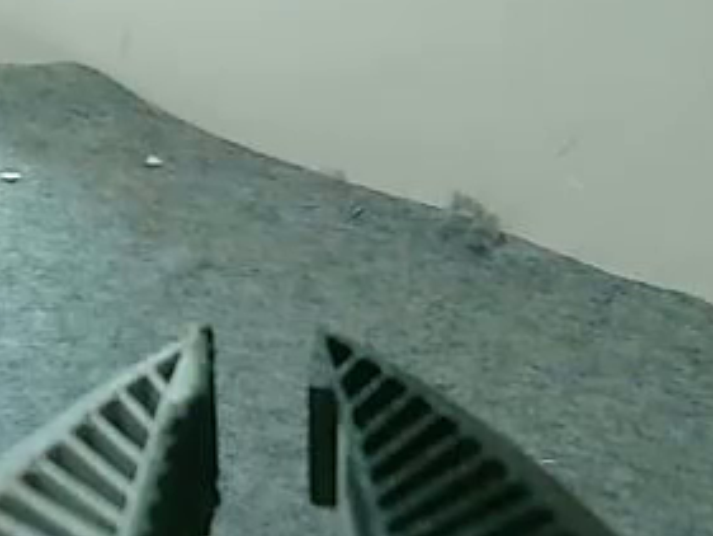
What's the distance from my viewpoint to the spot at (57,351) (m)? 0.393 m
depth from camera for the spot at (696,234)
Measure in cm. 48.9 cm
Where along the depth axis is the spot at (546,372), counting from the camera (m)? 0.422 m
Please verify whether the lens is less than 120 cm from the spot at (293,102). Yes
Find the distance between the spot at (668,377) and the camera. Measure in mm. 430 mm
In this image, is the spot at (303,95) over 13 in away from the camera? Yes
